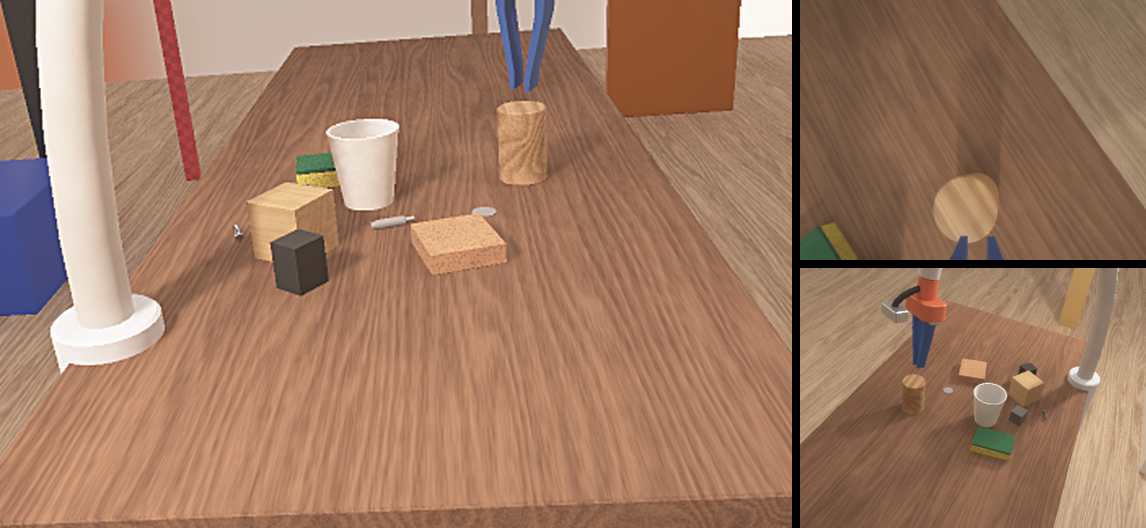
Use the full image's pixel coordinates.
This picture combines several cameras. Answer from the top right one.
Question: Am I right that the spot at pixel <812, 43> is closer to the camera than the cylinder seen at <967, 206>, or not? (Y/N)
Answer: N.

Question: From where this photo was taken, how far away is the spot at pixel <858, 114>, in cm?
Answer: About 27.9 centimeters.

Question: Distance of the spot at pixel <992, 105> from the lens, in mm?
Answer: About 253 millimeters.

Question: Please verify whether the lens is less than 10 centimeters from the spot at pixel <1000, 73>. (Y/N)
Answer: N.

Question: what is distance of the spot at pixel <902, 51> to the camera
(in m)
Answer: About 0.288 meters.

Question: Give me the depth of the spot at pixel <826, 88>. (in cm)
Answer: About 29.4 centimeters.

